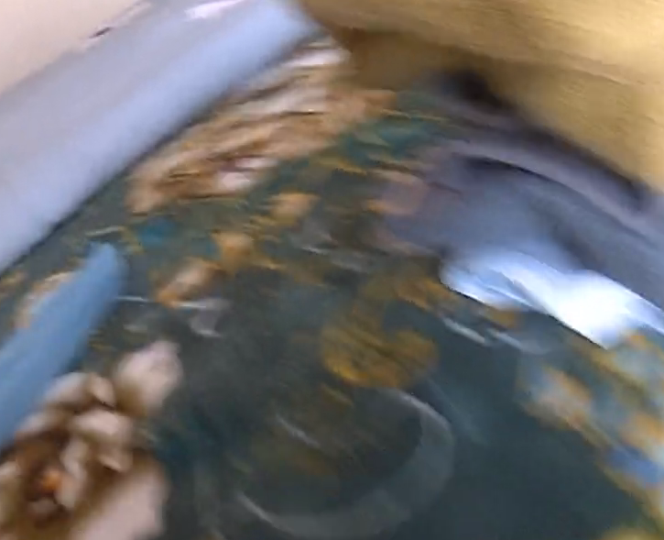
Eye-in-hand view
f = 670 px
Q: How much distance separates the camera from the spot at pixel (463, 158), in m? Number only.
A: 0.238
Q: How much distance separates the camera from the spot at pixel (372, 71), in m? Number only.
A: 0.300
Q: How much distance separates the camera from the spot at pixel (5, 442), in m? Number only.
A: 0.341
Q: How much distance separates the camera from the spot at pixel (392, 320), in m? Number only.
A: 0.282
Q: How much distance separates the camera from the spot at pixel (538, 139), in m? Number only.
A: 0.218
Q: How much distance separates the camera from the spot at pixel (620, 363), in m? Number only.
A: 0.221
